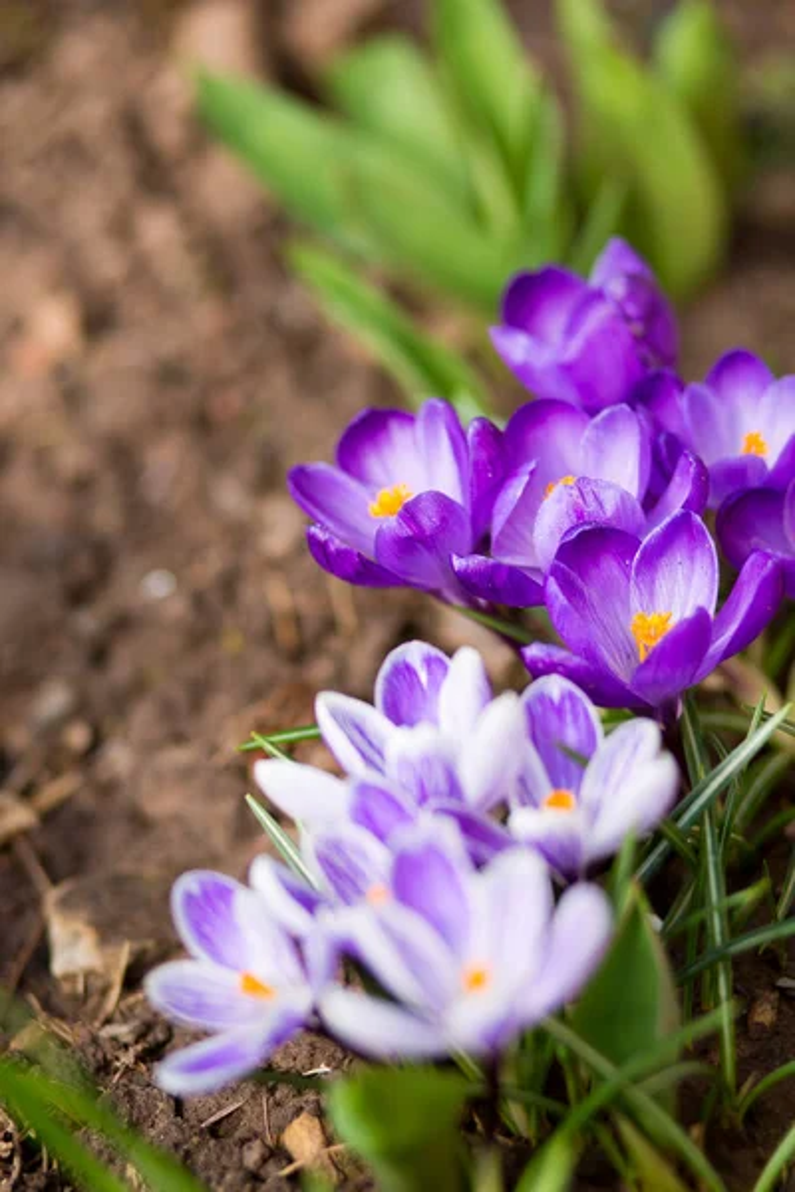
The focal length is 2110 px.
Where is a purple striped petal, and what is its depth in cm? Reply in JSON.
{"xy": [571, 950], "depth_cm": 35.5}
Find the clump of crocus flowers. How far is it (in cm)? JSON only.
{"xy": [464, 759], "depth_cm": 38.9}
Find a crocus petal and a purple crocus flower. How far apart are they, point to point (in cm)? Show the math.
Crocus petal: at (225, 1055), depth ≈ 37.0 cm
Purple crocus flower: at (466, 954), depth ≈ 36.4 cm
Difference across the image ≈ 4.6 cm
Depth difference = 37.0 - 36.4 = 0.6 cm
Straight-line distance = √(difference across the image² + depth difference²) = √(4.6² + 0.6²) = 4.6 cm
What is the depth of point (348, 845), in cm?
38.6
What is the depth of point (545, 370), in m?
0.49
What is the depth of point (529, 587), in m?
0.44
